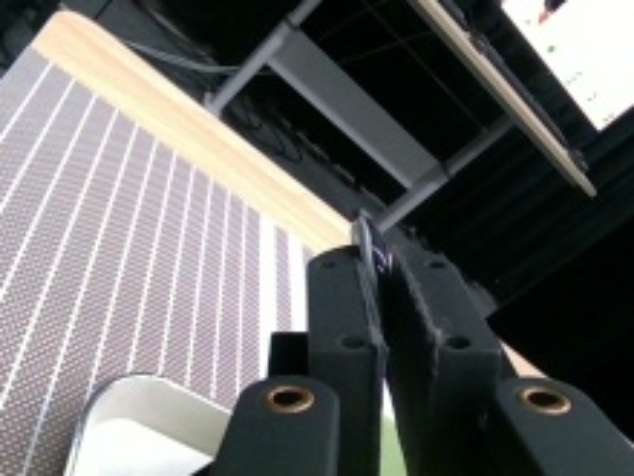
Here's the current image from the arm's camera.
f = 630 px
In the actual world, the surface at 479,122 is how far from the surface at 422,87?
Around 0.25 m.

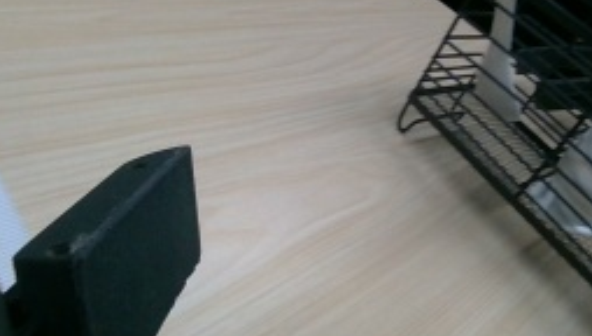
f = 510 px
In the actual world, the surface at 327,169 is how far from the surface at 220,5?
Around 0.18 m.

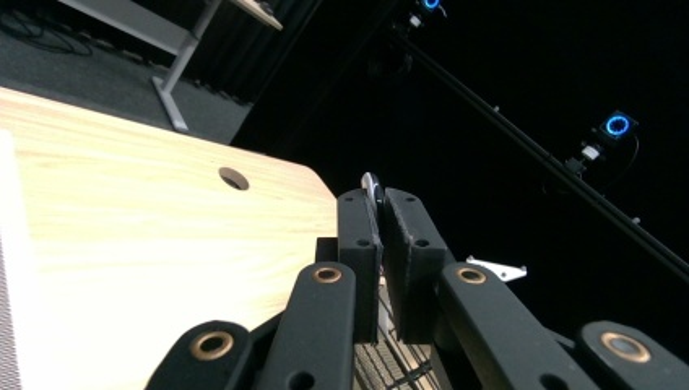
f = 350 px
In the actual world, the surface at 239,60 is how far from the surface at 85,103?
Around 1.11 m.

